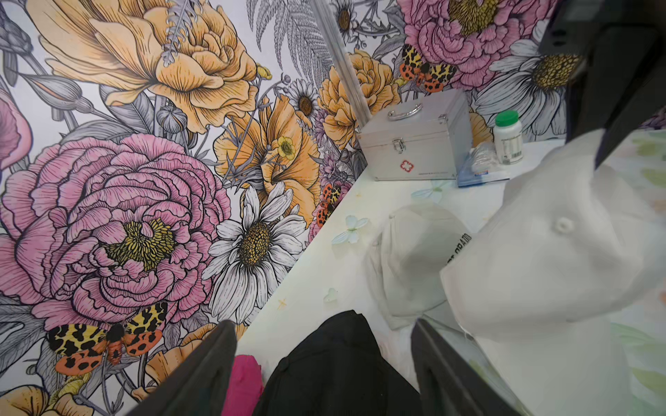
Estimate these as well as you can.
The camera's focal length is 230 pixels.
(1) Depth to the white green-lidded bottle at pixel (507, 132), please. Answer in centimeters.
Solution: 50.5 centimeters.
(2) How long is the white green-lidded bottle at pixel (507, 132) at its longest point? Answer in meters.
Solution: 0.111 meters.
